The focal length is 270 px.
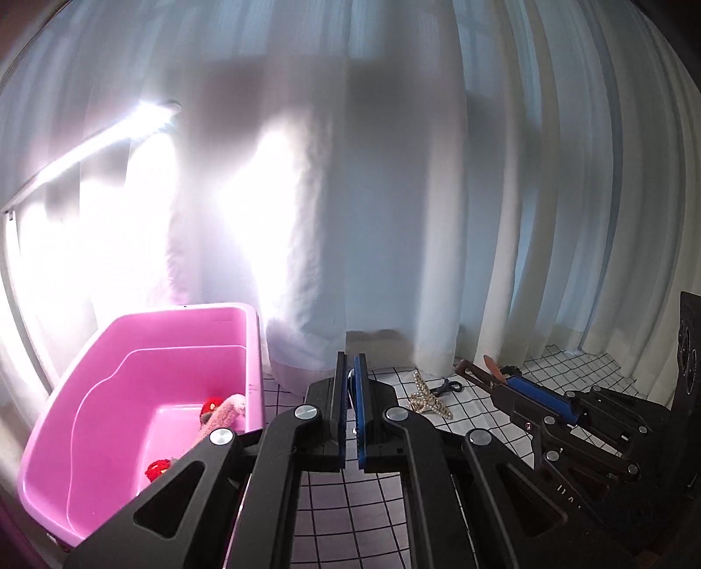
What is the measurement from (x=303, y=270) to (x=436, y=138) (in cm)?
27.9

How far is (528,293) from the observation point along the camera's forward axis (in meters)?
0.474

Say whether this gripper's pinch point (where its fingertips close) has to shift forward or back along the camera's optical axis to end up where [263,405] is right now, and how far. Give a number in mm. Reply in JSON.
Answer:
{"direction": "forward", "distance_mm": 76}

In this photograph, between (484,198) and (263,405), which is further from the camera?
(484,198)

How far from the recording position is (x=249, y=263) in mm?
418

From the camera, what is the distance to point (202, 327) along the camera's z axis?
1.164 feet

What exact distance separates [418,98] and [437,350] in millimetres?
446

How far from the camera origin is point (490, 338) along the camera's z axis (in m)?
0.464

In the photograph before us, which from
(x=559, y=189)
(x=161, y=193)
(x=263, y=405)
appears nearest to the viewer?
(x=263, y=405)

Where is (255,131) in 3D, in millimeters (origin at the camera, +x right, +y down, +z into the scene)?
(-143, -244, 332)

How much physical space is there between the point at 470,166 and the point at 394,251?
21.9 cm

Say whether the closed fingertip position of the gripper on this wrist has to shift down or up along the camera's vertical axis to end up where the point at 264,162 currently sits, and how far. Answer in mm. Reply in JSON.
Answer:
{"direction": "up", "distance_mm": 219}

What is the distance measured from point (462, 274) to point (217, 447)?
0.427m

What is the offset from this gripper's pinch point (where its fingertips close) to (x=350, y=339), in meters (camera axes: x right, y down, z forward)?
(0.000, 0.054, 0.386)

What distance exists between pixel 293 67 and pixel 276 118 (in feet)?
0.257

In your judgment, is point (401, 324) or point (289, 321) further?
point (401, 324)

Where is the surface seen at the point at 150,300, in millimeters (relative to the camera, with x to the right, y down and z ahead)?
(-305, 11, 326)

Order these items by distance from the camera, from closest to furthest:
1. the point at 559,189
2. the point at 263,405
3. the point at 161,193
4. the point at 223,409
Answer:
the point at 263,405
the point at 161,193
the point at 223,409
the point at 559,189

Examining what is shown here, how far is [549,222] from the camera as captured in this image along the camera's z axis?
415 millimetres

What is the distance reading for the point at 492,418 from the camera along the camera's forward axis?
40.4 cm

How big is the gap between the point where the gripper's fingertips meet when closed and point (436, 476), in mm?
81

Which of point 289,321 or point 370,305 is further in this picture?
point 370,305

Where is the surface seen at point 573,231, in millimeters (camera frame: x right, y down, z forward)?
(500, -140, 437)

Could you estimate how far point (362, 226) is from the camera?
17.28 inches

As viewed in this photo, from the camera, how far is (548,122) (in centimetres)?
32.9

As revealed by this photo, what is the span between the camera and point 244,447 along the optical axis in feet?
0.229

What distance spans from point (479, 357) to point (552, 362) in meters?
0.277
